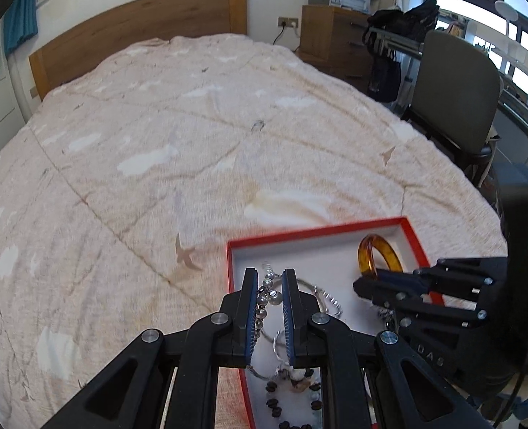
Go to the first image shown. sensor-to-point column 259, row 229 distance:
10.1 inches
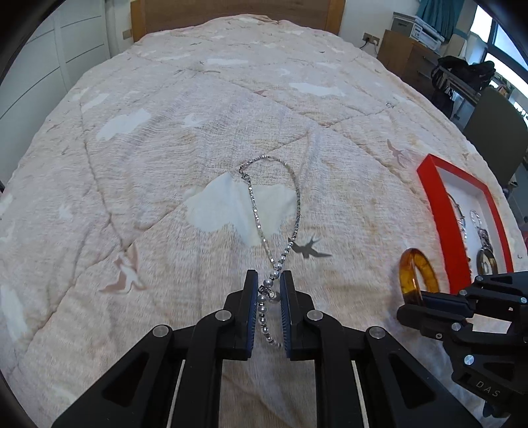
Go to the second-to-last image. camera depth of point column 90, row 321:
6.8 inches
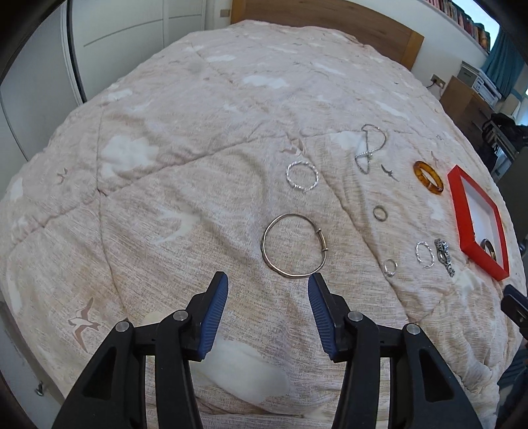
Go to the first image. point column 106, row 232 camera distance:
9.9 inches
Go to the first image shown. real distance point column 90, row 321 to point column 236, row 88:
24.4 inches
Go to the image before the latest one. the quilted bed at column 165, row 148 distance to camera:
7.9 inches
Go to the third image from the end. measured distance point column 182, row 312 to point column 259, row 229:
4.9 inches
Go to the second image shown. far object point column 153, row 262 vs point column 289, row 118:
point column 289, row 118
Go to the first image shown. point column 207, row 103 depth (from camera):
19.4 inches
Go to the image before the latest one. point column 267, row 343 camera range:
4.7 inches
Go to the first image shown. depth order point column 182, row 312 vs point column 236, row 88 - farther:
point column 236, row 88
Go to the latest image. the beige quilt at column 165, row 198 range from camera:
7.8 inches
